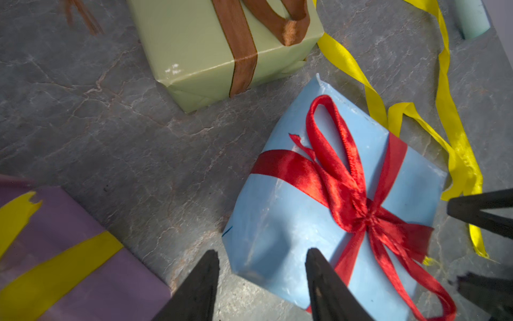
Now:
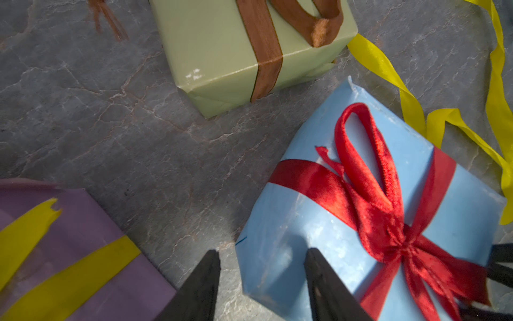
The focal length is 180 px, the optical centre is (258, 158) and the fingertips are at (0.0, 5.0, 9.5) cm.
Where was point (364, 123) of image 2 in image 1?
[331, 113]
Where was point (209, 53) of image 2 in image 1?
[188, 49]
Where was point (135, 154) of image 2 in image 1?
[113, 149]
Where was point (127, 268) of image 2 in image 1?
[110, 260]
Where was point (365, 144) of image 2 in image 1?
[332, 131]
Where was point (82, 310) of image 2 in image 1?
[68, 297]
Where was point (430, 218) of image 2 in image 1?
[387, 192]
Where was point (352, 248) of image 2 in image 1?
[326, 223]
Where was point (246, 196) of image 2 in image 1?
[228, 187]
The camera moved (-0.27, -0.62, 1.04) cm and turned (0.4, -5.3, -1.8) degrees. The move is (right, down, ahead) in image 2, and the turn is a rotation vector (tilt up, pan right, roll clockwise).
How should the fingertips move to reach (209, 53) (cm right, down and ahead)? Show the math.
Match in image 1: (188, 49)
Lens distortion: small
Without the rotation = (188, 49) rotated by (-0.4, 5.3, 1.8) degrees = (210, 52)
Shift in x = 210 - 209 = 1 px, too small to triangulate
Estimated depth ≈ 11.4 cm
Right of the camera ≈ -3.1 cm
Down from the camera ≈ -6.2 cm
Offset = (right, down, depth) - fingertips = (-3.1, -6.2, 11.4) - (0.0, 5.0, 9.5) = (-3.1, -11.2, 1.9) cm
Between the fingers? no
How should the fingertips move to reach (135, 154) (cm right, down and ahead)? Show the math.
Match in image 1: (113, 149)
Lens distortion: small
Without the rotation = (113, 149) rotated by (-0.4, 5.3, 1.8) degrees = (139, 147)
Shift in y = 147 - 154 = -7 px, too small to triangulate
Estimated depth ≈ 16.1 cm
Right of the camera = (x - centre x) * depth / focal length = (135 - 258) * 16.1 / 180 = -11.0 cm
Down from the camera = (y - centre y) * depth / focal length = (154 - 158) * 16.1 / 180 = -0.4 cm
Offset = (right, down, depth) - fingertips = (-11.0, -0.4, 16.1) - (0.0, 5.0, 9.5) = (-11.0, -5.4, 6.6) cm
Between the fingers? no
